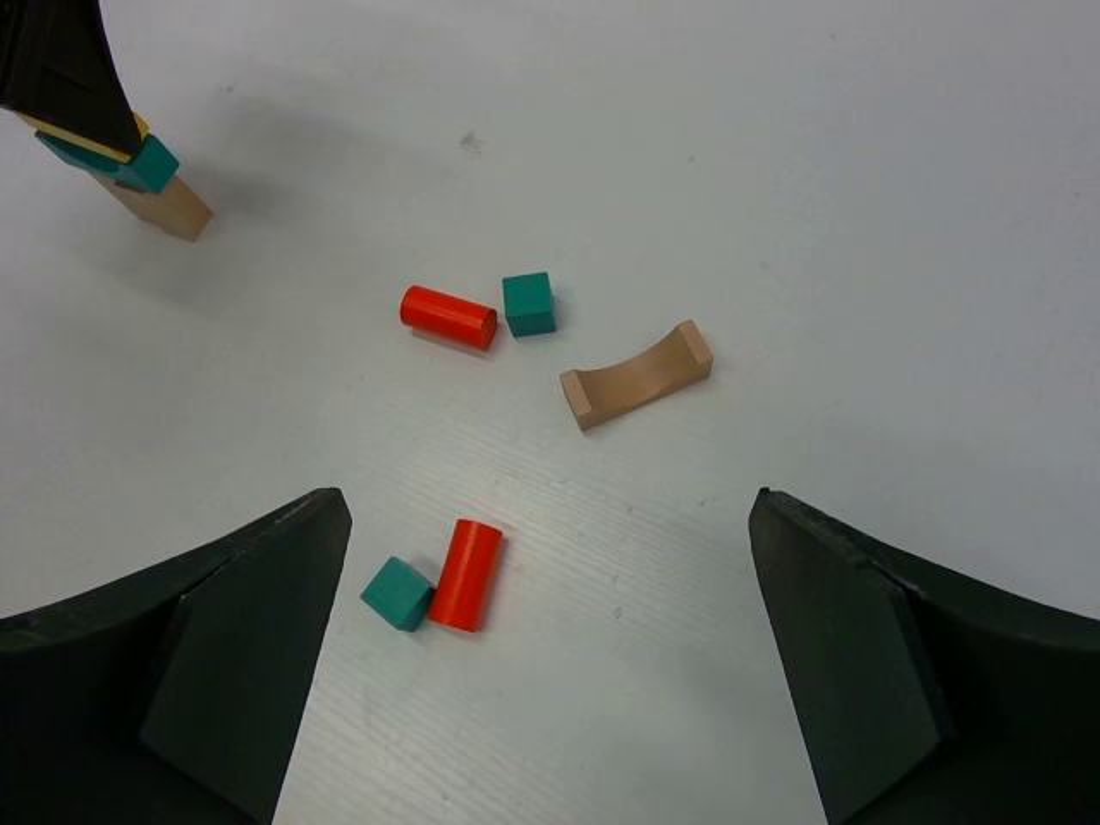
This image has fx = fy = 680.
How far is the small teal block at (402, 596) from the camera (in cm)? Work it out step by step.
Real size: about 3.0 cm
Edge pixels: (375, 575), (425, 614)
Size in pixels = sqrt((425 - 375)^2 + (614 - 575)^2) = 63 px
Depth = focal length * real size / size in pixels = 680 * 3.0 / 63 = 32.4 cm
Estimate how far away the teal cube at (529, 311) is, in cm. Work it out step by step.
Real size: about 3.1 cm
Edge pixels: (525, 275), (532, 333)
Size in pixels = sqrt((532 - 525)^2 + (333 - 275)^2) = 58 px
Depth = focal length * real size / size in pixels = 680 * 3.1 / 58 = 36.3 cm
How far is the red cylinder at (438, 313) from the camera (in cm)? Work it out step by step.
Real size: about 5.4 cm
Edge pixels: (402, 302), (495, 331)
Size in pixels = sqrt((495 - 402)^2 + (331 - 302)^2) = 97 px
Depth = focal length * real size / size in pixels = 680 * 5.4 / 97 = 37.9 cm
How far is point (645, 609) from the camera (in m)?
0.32
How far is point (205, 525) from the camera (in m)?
0.36
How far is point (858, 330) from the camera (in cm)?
35.6
